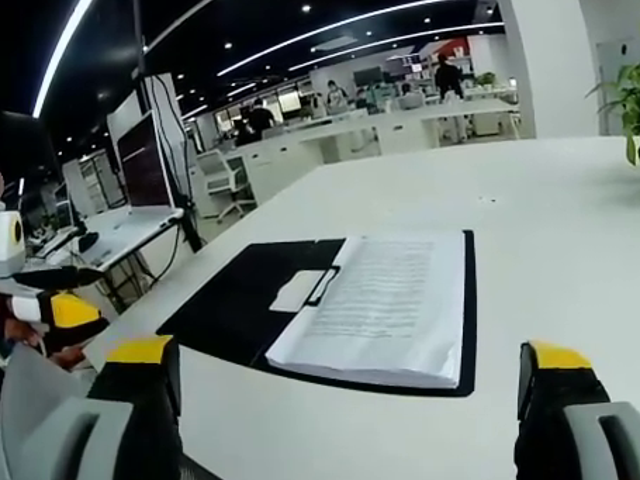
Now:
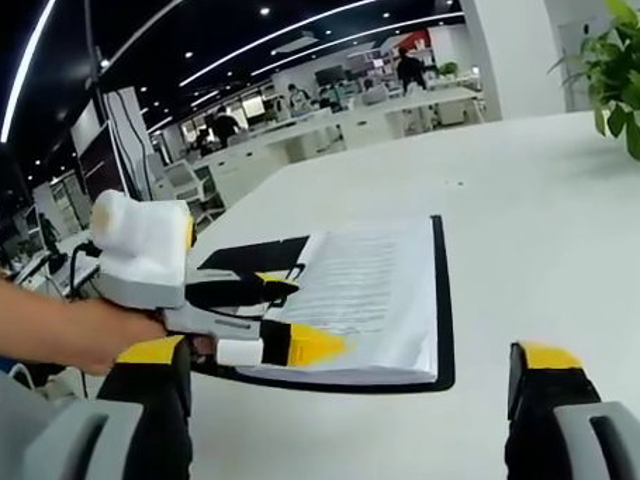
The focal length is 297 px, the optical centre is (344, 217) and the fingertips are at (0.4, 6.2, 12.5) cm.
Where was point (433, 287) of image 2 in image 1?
[462, 300]
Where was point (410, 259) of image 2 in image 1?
[441, 271]
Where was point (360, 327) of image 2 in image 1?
[392, 331]
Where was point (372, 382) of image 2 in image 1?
[399, 383]
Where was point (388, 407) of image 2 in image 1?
[413, 408]
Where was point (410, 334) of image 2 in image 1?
[438, 342]
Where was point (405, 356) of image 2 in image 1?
[432, 362]
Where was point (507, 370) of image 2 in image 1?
[517, 371]
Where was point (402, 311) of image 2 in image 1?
[432, 320]
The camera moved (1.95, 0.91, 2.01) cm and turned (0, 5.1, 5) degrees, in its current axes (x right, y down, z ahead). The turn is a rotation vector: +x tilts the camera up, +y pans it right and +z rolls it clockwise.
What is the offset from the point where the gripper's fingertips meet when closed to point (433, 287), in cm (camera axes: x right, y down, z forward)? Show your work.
In image 1: (462, 300)
Lens distortion: small
Without the rotation = (462, 300) rotated by (0, -5.1, -5) degrees = (439, 288)
Shift in x = 439 − 433 = 6 px, too small to triangulate
Depth ≈ 31.7 cm
Right of the camera ≈ 10.1 cm
Down from the camera ≈ 7.9 cm
From the fingertips = (right, down, depth) − fingertips = (10.1, 7.9, 31.7) − (0.4, 6.2, 12.5) = (9.7, 1.7, 19.2) cm
Would closing now pinch that exact spot? no
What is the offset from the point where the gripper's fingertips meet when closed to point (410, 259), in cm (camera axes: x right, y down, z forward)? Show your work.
In image 1: (441, 271)
Lens distortion: small
Without the rotation = (441, 271) rotated by (0, -5.1, -5) degrees = (417, 262)
Shift in x = 417 − 410 = 7 px, too small to triangulate
Depth ≈ 38.1 cm
Right of the camera ≈ 8.7 cm
Down from the camera ≈ 5.6 cm
From the fingertips = (right, down, depth) − fingertips = (8.7, 5.6, 38.1) − (0.4, 6.2, 12.5) = (8.3, -0.6, 25.6) cm
Would closing now pinch that exact spot? no
